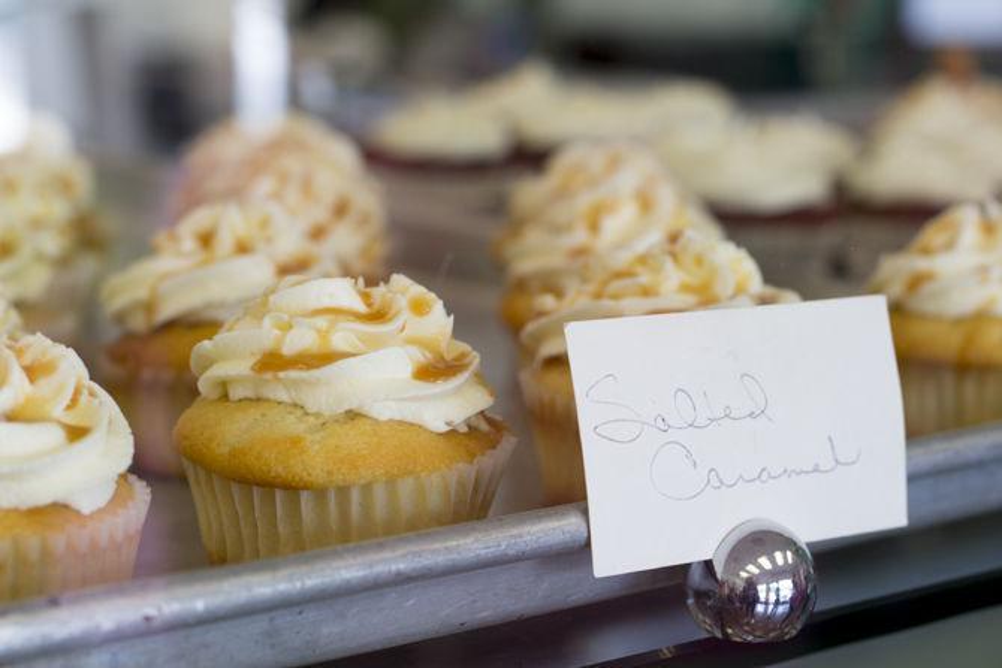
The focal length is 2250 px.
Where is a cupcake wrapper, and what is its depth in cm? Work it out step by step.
Pixel: (337, 508)
Edge pixels: (199, 526), (495, 487)
Apparent size = √((495 - 199)² + (526 - 487)²) = 299 px
Actual size ≈ 6.6 cm
Distance = focal length · actual size / apparent size = 2250 · 6.6 / 299 = 49.7 cm
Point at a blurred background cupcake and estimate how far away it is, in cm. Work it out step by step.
Pixel: (586, 218)
Edge pixels: (503, 266), (667, 174)
Apparent size = √((667 - 503)² + (266 - 174)²) = 188 px
Actual size ≈ 5.8 cm
Distance = focal length · actual size / apparent size = 2250 · 5.8 / 188 = 69.4 cm
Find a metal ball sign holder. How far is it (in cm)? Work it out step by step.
Pixel: (754, 585)
Edge pixels: (693, 616), (809, 555)
Apparent size = √((809 - 693)² + (616 - 555)²) = 131 px
Actual size ≈ 2.7 cm
Distance = focal length · actual size / apparent size = 2250 · 2.7 / 131 = 46.4 cm
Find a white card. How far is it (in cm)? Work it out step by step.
Pixel: (738, 428)
Edge pixels: (585, 452), (899, 401)
Apparent size = √((899 - 585)² + (452 - 401)²) = 318 px
Actual size ≈ 6.7 cm
Distance = focal length · actual size / apparent size = 2250 · 6.7 / 318 = 47.4 cm
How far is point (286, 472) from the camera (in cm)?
49.3
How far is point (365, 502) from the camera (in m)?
0.495
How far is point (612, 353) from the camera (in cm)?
46.9
